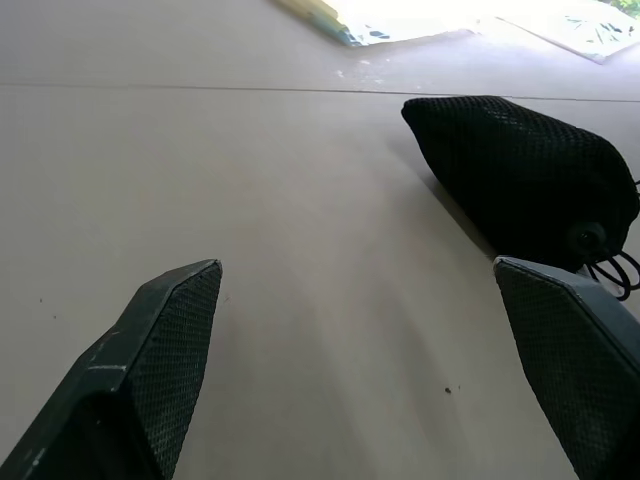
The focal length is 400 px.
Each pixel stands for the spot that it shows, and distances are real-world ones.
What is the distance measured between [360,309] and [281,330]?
34 mm

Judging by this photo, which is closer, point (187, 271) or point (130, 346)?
point (130, 346)

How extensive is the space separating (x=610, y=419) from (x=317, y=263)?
122mm

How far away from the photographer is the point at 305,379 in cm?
13.6

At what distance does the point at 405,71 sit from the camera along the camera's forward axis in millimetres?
342

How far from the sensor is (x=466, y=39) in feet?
1.465

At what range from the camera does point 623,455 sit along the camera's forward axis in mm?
61

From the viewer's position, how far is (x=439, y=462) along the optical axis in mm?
126

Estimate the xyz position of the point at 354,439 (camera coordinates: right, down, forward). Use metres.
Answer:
(0.011, 0.063, 0.126)

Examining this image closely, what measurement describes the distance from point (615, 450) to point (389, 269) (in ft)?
0.400

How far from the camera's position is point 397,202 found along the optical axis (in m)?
0.216

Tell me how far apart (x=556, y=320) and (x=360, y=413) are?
0.255ft

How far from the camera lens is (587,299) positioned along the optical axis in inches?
2.71

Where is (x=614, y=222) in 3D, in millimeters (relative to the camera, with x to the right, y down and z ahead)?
(132, -9, 178)

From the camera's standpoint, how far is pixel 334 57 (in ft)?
1.087

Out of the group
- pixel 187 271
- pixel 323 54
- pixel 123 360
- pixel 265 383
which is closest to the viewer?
pixel 123 360

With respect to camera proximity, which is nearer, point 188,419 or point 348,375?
point 188,419

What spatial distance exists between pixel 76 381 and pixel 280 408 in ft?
0.259

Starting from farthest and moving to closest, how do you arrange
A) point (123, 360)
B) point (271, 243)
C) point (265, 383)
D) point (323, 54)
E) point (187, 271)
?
point (323, 54) > point (271, 243) > point (265, 383) > point (187, 271) > point (123, 360)

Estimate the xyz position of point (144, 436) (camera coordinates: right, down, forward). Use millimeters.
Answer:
(-27, 30, 60)

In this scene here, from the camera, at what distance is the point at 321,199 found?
0.204 m

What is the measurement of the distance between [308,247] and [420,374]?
71 mm

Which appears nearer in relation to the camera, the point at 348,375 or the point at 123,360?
the point at 123,360
